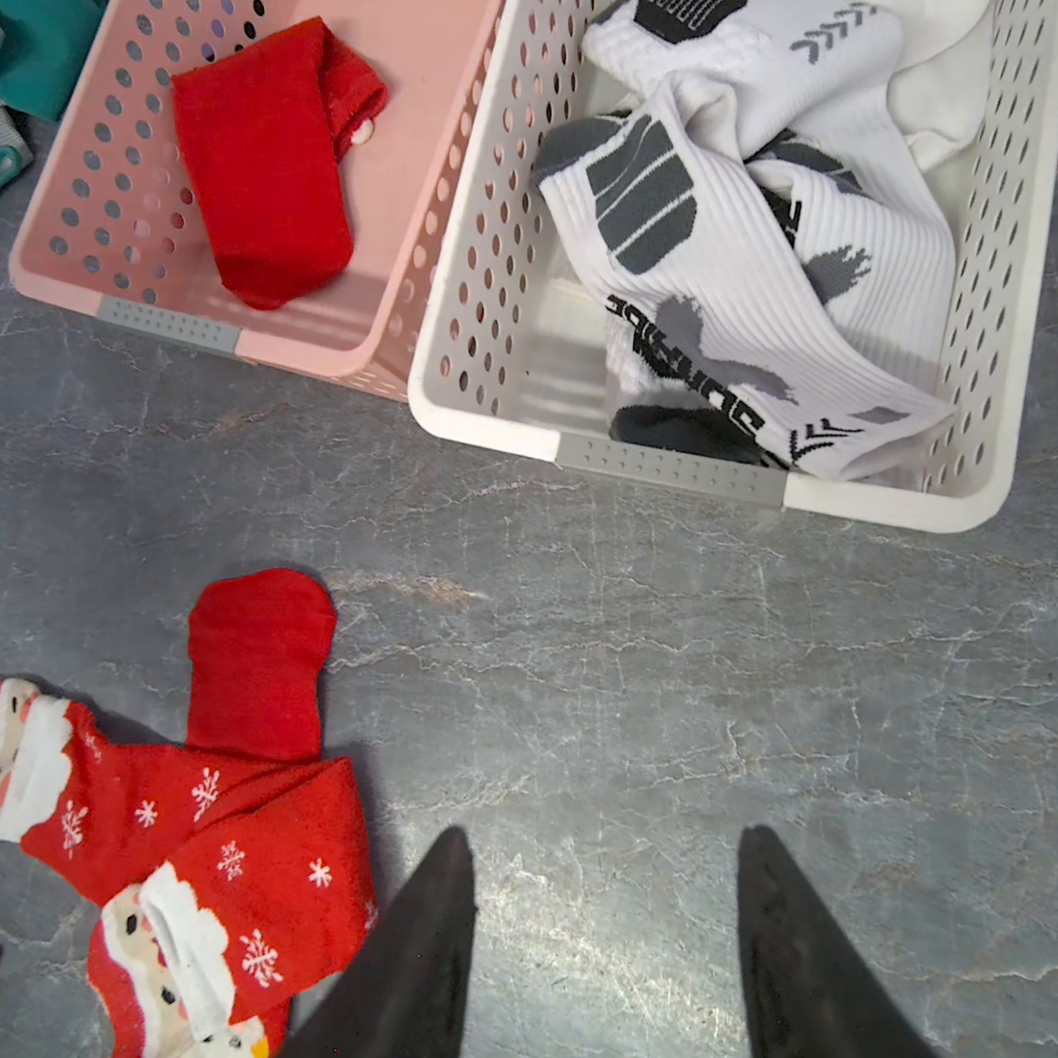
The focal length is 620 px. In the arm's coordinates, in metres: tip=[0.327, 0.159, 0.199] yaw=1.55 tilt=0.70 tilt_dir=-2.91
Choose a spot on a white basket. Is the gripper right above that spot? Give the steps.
White basket: at (908, 508)
Spot straight below the gripper: (688, 731)
Offset right in the image ≈ 0.077 m
Offset up in the image ≈ 0.073 m
Image right, in the arm's axes = (cos(yaw), sin(yaw)) = (cos(1.55), sin(1.55)) = (0.021, 1.000)
Image up, in the arm's axes = (-sin(yaw), cos(yaw)) = (-1.000, 0.021)
Move = offset right × image right + offset up × image up = 0.077 × (0.021, 1.000) + 0.073 × (-1.000, 0.021) = (-0.071, 0.079) m
Goal = tip + move = (0.327, 0.159) + (-0.071, 0.079) = (0.256, 0.238) m
Length of the move = √((-0.071)² + 0.079²) = 0.106 m
Lined up (within 0.02 m)? 0.106 ≥ 0.02, so no
